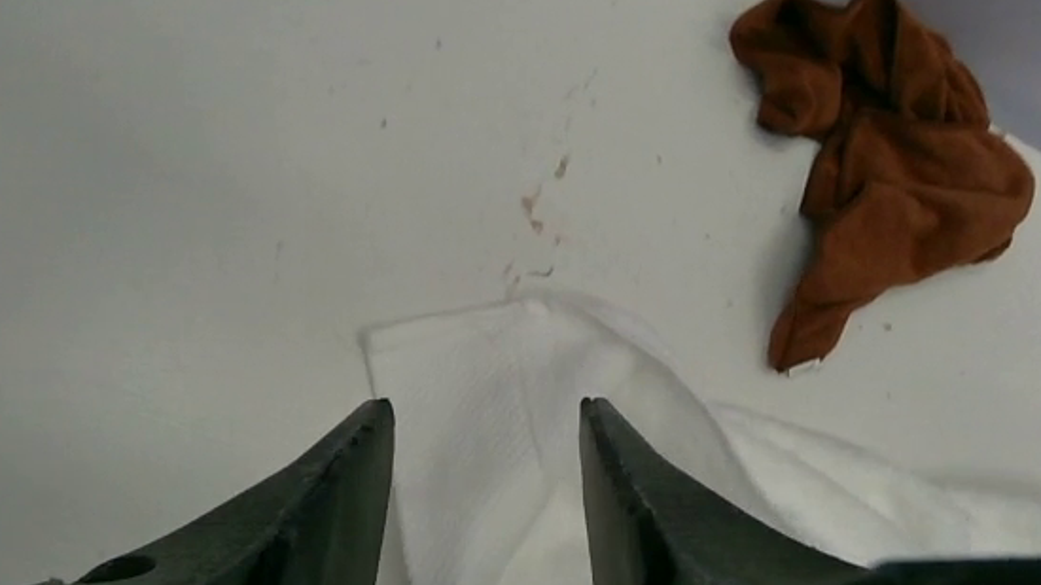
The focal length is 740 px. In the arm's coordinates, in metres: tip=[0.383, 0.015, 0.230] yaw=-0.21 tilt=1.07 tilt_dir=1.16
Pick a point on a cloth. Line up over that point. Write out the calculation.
Cloth: pixel (485, 387)
Where the gripper would land: (345, 420)
Offset right in the picture ≈ 0.073 m
Offset up in the picture ≈ 0.018 m
Picture right, in the arm's axes = (cos(yaw), sin(yaw)) = (cos(-0.21), sin(-0.21)) = (0.978, -0.208)
Picture up, in the arm's axes = (-sin(yaw), cos(yaw)) = (0.208, 0.978)
Move = offset right × picture right + offset up × picture up = 0.073 × (0.978, -0.208) + 0.018 × (0.208, 0.978) = (0.075, 0.002) m
Target = tip + move = (0.383, 0.015) + (0.075, 0.002) = (0.458, 0.017) m
Distance to move = √(0.075² + 0.002²) = 0.075 m
Lined up already (within 0.02 m)? 0.075 ≥ 0.02, so no
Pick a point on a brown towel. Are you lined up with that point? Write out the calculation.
Brown towel: pixel (915, 194)
Where the gripper would land: (345, 420)
Offset right in the picture ≈ 0.358 m
Offset up in the picture ≈ 0.148 m
Picture right, in the arm's axes = (cos(yaw), sin(yaw)) = (cos(-0.21), sin(-0.21)) = (0.978, -0.208)
Picture up, in the arm's axes = (-sin(yaw), cos(yaw)) = (0.208, 0.978)
Move = offset right × picture right + offset up × picture up = 0.358 × (0.978, -0.208) + 0.148 × (0.208, 0.978) = (0.381, 0.070) m
Target = tip + move = (0.383, 0.015) + (0.381, 0.070) = (0.764, 0.085) m
Distance to move = √(0.381² + 0.070²) = 0.387 m
Lined up (within 0.02 m)? 0.387 ≥ 0.02, so no
